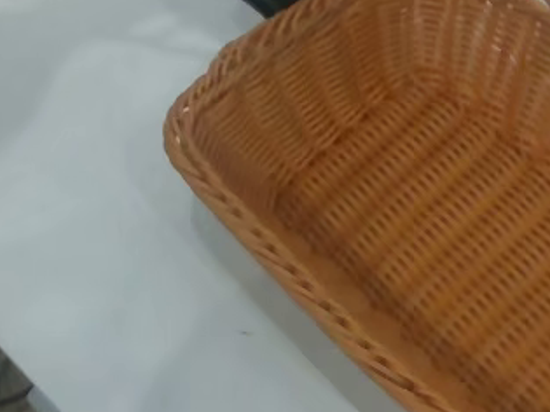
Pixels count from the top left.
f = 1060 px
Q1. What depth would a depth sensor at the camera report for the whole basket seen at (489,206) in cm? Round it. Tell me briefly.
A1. About 59 cm.

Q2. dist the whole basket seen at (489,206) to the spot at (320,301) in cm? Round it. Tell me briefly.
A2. roughly 14 cm

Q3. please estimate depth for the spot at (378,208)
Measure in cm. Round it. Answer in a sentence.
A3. That's 59 cm.

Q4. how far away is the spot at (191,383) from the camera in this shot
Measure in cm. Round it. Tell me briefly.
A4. Approximately 57 cm.

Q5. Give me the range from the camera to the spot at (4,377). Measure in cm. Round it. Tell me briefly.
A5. Close to 152 cm.

